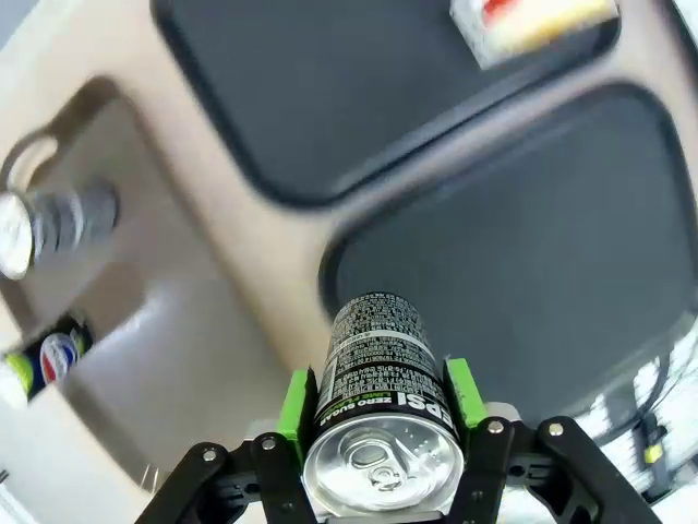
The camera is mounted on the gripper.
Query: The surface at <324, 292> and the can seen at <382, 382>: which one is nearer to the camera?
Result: Should be the can seen at <382, 382>.
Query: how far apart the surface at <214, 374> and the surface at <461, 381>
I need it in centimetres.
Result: roughly 28.9 cm
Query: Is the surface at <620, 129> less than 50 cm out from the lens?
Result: Yep
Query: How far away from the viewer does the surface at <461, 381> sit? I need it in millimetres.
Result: I'd say 126 mm.
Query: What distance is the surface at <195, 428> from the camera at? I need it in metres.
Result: About 0.380 m from the camera.
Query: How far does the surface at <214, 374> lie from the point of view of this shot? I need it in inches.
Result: Maybe 13.9 in.
